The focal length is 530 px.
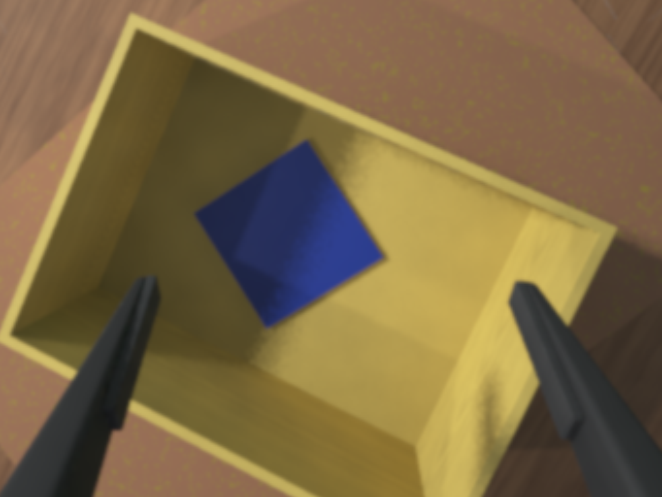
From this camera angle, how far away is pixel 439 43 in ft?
0.700

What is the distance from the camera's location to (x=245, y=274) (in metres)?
0.233

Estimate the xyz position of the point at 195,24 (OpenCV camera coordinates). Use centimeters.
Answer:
(-6.1, -9.9, 21.6)

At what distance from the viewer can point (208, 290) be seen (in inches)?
9.34

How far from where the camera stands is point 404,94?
0.218m

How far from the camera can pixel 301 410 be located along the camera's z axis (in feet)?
0.748

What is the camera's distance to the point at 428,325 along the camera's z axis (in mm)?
235

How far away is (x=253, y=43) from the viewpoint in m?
0.217

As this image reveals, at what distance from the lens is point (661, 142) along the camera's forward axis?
218 mm

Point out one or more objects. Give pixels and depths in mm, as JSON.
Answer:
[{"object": "bin", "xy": [344, 369], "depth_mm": 241}, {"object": "tile", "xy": [288, 233], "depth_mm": 228}]

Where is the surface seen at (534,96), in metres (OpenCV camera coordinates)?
(0.083, -0.064, 0.216)
